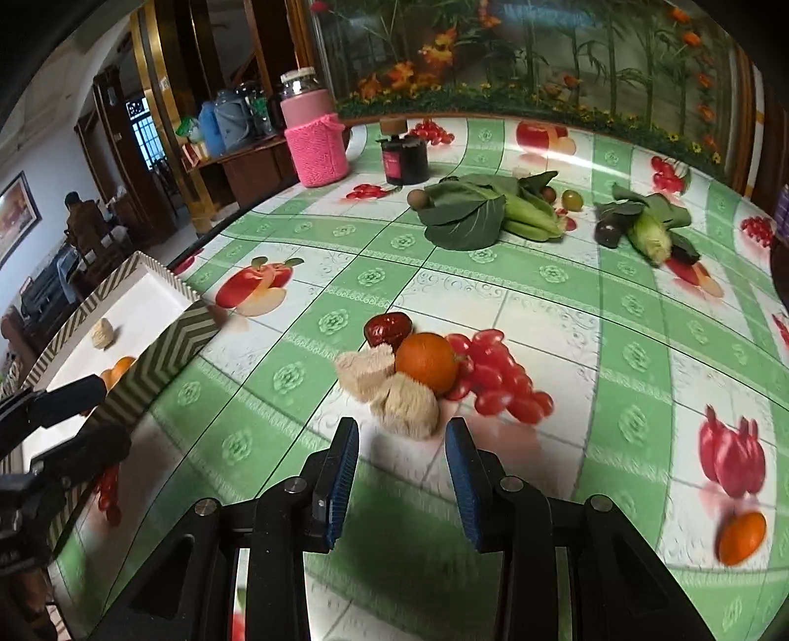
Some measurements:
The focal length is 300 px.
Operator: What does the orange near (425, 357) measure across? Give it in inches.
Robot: 1.2 in
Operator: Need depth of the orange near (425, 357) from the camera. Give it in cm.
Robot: 13.7 cm
